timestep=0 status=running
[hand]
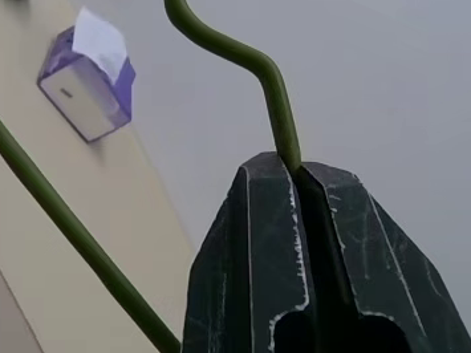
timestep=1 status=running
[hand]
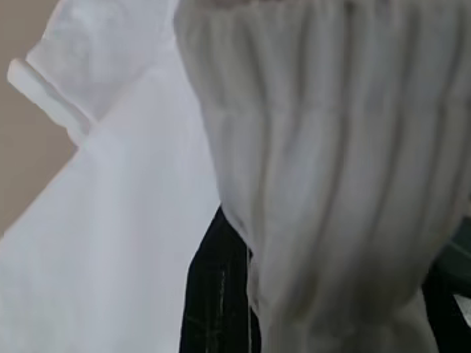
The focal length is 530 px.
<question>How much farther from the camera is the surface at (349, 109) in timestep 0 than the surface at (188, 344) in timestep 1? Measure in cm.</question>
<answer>61.0cm</answer>
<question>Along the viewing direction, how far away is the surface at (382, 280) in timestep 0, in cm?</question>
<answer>~6.2cm</answer>
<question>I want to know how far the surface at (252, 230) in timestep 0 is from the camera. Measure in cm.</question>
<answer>~6.8cm</answer>
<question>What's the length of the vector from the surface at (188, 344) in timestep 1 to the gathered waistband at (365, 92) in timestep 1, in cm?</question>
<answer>~4.1cm</answer>
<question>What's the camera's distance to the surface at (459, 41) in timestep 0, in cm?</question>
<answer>~64.2cm</answer>
